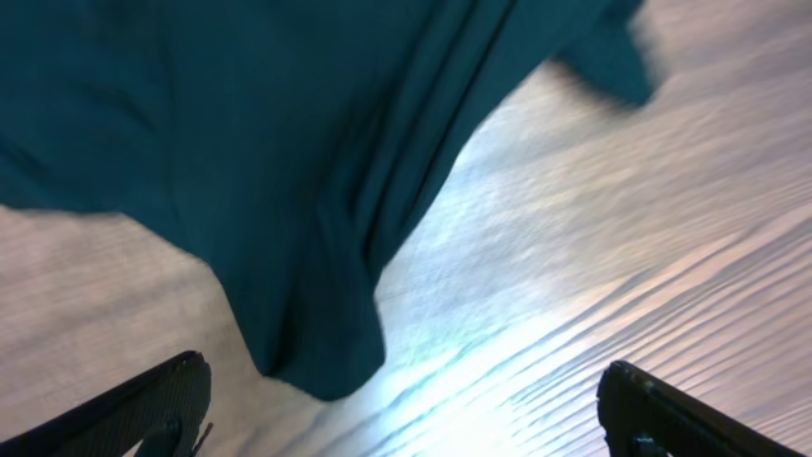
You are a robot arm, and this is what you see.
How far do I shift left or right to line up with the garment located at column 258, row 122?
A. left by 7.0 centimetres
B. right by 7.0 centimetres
A.
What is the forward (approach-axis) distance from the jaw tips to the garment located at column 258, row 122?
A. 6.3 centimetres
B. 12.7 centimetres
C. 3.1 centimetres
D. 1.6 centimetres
B.
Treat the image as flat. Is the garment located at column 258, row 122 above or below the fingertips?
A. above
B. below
A.
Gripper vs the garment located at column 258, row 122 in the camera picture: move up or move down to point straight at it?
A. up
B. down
A.
